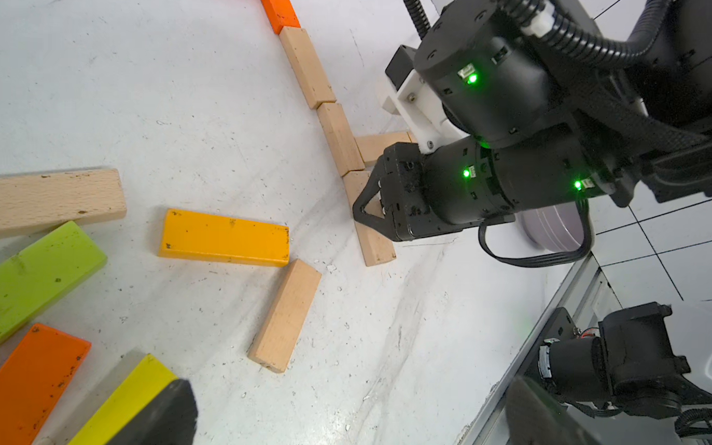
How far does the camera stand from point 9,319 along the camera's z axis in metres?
0.17

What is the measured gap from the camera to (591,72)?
14.3 centimetres

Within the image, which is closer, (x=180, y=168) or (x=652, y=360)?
(x=180, y=168)

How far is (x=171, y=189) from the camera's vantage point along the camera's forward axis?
0.822 ft

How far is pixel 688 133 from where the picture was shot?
0.466 feet

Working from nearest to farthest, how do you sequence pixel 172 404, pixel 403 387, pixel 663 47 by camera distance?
pixel 172 404
pixel 663 47
pixel 403 387

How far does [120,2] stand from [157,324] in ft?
0.80

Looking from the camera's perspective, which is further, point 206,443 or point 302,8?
point 302,8

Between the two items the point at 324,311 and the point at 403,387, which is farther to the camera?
the point at 403,387

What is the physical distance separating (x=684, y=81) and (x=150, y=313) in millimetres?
295

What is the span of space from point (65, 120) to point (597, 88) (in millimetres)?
304

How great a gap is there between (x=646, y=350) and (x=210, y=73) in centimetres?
47.0

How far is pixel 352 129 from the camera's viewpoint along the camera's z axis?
1.279ft

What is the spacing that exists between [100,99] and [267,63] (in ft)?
0.52

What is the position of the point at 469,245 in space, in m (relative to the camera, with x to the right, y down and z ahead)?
(0.142, 0.025, 0.450)

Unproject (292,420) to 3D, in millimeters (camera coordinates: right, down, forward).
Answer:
(-45, 129, 253)

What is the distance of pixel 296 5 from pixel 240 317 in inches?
13.41

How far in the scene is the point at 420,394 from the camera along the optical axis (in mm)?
327

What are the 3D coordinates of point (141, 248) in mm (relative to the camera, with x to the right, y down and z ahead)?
(-142, 16, 227)

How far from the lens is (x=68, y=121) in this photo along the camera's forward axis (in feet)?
0.73

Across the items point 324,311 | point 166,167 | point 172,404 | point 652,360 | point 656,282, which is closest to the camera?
point 172,404

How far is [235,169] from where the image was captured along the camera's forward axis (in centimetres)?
28.6

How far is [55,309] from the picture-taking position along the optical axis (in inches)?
7.60
